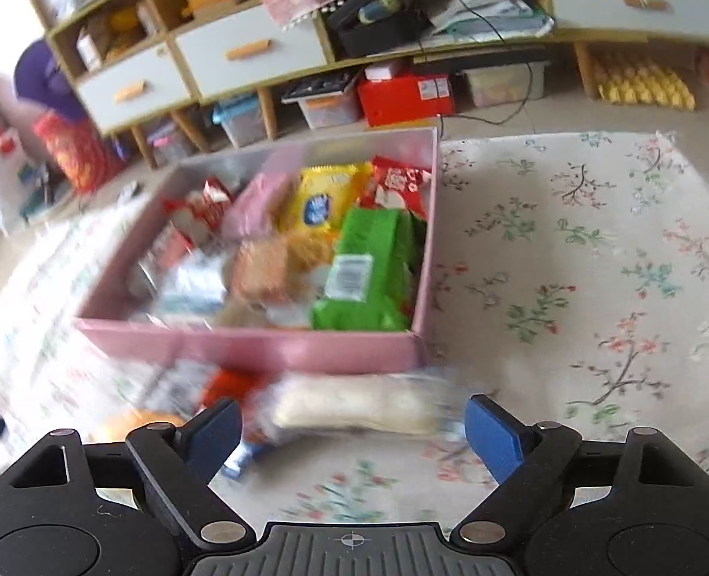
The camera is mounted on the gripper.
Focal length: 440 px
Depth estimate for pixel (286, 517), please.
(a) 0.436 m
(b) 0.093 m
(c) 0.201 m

c

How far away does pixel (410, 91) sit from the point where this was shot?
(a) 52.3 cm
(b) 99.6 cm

b

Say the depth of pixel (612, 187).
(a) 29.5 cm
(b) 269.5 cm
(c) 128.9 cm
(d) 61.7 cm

a

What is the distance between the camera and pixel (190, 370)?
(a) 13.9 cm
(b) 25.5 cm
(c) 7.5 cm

b

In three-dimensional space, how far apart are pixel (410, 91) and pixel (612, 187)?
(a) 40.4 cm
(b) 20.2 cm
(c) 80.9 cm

c

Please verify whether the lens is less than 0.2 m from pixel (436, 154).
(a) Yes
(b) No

b

